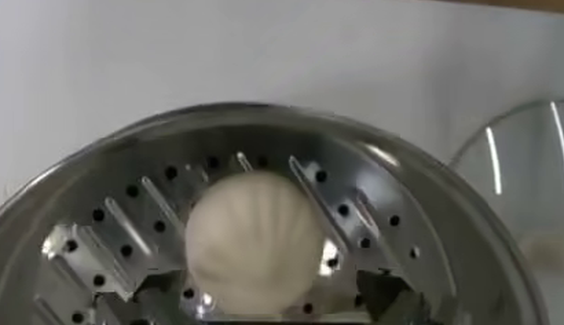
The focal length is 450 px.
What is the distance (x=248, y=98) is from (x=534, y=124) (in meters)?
0.281

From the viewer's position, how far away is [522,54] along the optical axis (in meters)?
0.448

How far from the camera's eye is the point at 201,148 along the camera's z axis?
0.244m

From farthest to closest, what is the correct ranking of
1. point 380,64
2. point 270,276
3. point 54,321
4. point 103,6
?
point 380,64 > point 103,6 > point 54,321 > point 270,276

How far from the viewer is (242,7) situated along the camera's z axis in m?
0.389

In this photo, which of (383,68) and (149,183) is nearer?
(149,183)

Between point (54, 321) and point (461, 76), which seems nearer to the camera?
point (54, 321)

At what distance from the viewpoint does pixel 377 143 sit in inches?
7.77

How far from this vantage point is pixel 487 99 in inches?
17.55

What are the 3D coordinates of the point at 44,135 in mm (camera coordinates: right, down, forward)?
(-200, -22, 365)

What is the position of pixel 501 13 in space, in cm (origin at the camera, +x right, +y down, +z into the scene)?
(20.4, -13.9, 43.8)

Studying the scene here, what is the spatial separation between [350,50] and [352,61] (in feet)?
0.033

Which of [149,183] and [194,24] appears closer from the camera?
[149,183]

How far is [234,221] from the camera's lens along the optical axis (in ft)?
0.701

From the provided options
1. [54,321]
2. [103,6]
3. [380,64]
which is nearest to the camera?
[54,321]

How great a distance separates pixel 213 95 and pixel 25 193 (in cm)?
24.0

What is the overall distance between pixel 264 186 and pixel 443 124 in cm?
27.2

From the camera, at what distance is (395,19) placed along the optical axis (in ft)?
1.372

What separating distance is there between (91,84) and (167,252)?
0.633 feet

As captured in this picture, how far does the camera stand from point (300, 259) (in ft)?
0.722

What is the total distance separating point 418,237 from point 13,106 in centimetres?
32.8

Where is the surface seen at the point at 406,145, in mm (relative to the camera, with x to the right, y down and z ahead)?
(51, -7, 191)

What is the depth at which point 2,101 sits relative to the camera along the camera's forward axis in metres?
0.355
